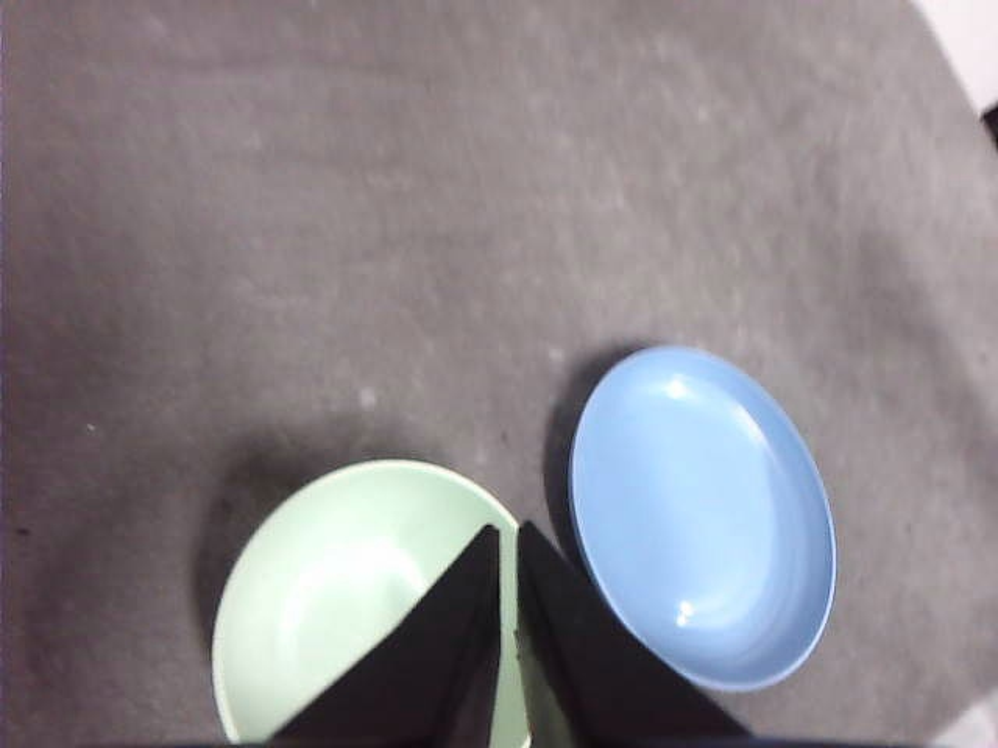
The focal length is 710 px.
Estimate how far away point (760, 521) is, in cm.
45.1
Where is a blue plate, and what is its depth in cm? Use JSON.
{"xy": [702, 505], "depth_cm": 43.7}
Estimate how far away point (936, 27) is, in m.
0.923
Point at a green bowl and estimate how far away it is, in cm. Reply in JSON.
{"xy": [336, 599], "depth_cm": 32.2}
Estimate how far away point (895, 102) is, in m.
0.812
